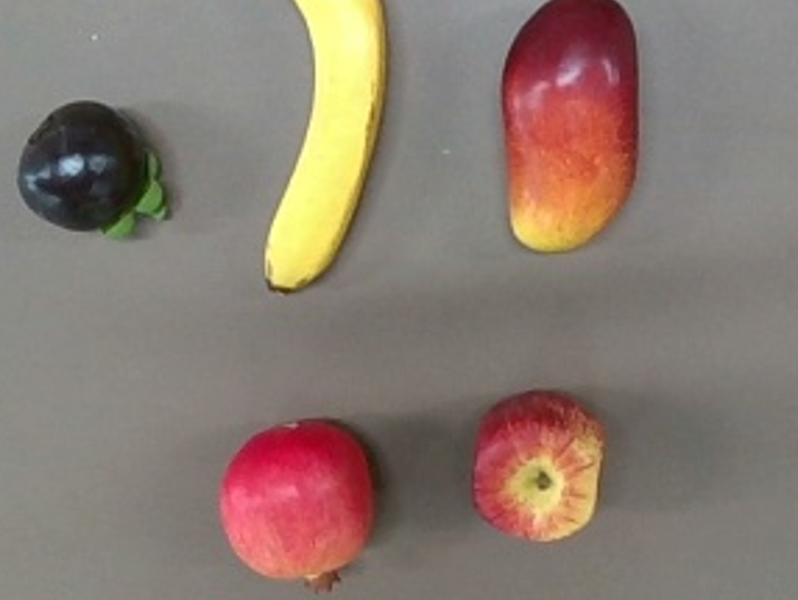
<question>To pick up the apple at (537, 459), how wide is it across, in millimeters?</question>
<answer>60 millimeters</answer>
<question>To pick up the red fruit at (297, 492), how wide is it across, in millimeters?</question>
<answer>74 millimeters</answer>
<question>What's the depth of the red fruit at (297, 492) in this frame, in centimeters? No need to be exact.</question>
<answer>52 centimeters</answer>
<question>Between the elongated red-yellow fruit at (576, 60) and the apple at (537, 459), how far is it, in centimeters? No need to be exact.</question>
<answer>19 centimeters</answer>
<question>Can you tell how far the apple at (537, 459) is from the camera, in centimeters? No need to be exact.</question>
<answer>51 centimeters</answer>
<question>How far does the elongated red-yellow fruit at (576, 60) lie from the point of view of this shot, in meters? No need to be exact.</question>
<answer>0.48 meters</answer>
